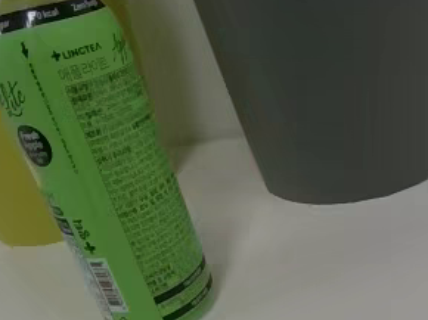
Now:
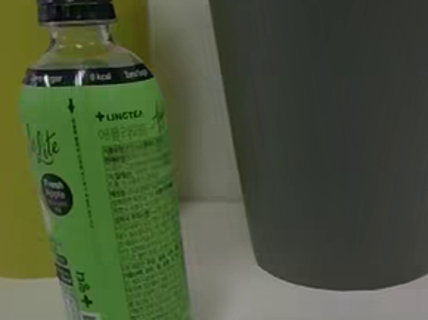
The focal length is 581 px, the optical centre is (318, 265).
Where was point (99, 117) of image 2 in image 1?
[55, 56]
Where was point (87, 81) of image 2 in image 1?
[36, 21]
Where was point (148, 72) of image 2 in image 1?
[98, 3]
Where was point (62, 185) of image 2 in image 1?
[37, 134]
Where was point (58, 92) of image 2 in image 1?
[9, 38]
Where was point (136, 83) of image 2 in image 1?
[86, 14]
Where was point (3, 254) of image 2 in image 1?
[22, 223]
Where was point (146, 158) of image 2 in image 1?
[115, 92]
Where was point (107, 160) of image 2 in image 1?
[73, 100]
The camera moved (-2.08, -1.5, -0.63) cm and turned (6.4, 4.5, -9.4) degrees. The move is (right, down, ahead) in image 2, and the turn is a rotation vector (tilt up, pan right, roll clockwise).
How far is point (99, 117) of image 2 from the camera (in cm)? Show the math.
In image 1: (55, 56)
Lens distortion: small
With the camera's turn undone = (55, 56) rotated by (-6.4, -4.5, 9.4) degrees = (42, 77)
Shift in x = 42 - 99 = -57 px
Pixels from centre = 42 - 318 = -276 px
Depth = (focal length * move right - pixels from centre * move ahead) / shift = (581 * (-2.08) - (-276) * (-0.63)) / (-57) = (-1208.48 - 173.88) / (-57) = -1382.36 / (-57) = 24.3 cm
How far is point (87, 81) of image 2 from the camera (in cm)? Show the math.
In image 1: (36, 21)
Lens distortion: small
With the camera's turn undone = (36, 21) rotated by (-6.4, -4.5, 9.4) degrees = (31, 41)
Shift in x = 31 - 87 = -56 px
Pixels from centre = 31 - 318 = -287 px
Depth = (focal length * move right - pixels from centre * move ahead) / shift = (581 * (-2.08) - (-287) * (-0.63)) / (-56) = (-1208.48 - 180.81) / (-56) = -1389.29 / (-56) = 24.8 cm
